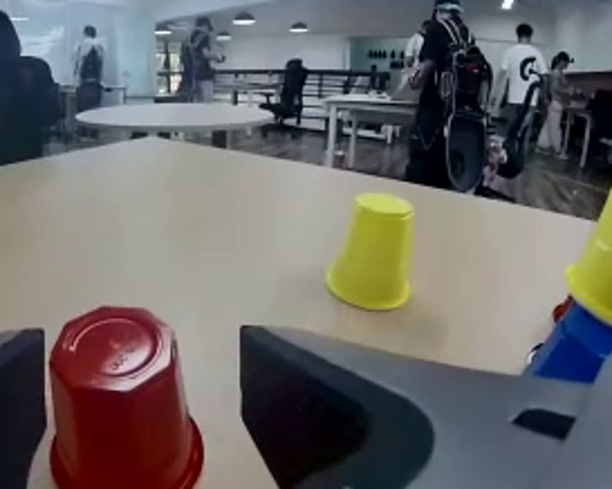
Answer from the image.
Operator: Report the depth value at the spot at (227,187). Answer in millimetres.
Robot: 523 mm.
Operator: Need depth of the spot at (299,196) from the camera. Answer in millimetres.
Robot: 521 mm.
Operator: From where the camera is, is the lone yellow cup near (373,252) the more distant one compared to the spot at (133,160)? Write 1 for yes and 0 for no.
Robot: 0
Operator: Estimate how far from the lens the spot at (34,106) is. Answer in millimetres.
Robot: 722 mm.
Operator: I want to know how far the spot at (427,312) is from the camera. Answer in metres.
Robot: 0.302 m.
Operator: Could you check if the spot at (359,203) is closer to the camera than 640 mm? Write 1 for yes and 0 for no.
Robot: 1
